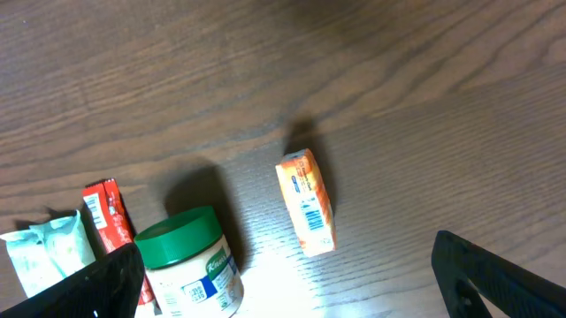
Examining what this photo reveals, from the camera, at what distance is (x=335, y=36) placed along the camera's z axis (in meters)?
0.24

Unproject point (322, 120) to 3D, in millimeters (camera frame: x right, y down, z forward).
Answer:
(37, -33, 253)

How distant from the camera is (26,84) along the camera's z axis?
267mm

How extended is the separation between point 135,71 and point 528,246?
0.39 metres

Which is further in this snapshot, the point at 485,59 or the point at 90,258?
the point at 90,258

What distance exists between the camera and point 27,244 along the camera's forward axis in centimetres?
26.4

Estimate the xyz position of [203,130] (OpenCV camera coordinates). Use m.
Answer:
(-0.070, -0.025, 0.261)

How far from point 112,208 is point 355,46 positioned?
10.38 inches

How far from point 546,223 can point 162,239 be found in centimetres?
32.3

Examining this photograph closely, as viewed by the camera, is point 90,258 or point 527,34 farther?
point 90,258

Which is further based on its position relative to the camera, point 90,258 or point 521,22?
point 90,258

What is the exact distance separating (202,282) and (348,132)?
169 mm

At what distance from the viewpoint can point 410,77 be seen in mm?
244

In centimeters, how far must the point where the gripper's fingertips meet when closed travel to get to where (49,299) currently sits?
6.0

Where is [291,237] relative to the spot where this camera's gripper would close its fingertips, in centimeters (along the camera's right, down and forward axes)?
(1.1, 3.9, 17.3)

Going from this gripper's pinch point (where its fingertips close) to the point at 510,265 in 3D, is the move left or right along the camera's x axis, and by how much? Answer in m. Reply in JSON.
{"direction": "right", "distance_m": 0.055}

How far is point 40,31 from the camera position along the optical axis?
10.25 inches

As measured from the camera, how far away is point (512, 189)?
0.25 meters

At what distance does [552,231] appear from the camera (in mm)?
251

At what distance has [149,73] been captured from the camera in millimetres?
258

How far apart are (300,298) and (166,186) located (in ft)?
0.54

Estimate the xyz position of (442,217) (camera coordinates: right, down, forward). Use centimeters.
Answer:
(14.6, 5.4, 25.6)

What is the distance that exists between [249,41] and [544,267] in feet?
1.08

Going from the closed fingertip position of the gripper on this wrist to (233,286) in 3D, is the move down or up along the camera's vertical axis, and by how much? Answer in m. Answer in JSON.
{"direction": "down", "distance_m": 0.068}

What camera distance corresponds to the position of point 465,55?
0.24m
